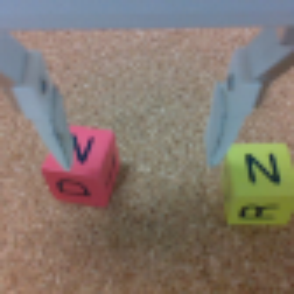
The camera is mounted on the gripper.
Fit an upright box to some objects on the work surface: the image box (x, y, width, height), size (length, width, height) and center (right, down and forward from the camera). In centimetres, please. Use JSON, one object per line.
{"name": "red letter cube", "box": [42, 126, 77, 80], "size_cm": [3.5, 3.5, 3.8], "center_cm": [-3.8, 1.4, 23.0]}

